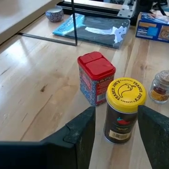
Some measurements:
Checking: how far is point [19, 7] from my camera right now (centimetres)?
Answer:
Approximately 26.9 cm.
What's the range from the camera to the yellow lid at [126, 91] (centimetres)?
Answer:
It's 18.1 cm away.
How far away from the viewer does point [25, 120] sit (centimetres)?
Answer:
It's 28.6 cm away.
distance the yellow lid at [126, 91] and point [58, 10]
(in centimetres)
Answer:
approx 48.0 cm
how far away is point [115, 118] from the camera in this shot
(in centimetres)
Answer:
About 19.1 cm from the camera.
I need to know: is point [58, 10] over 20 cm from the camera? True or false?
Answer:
True
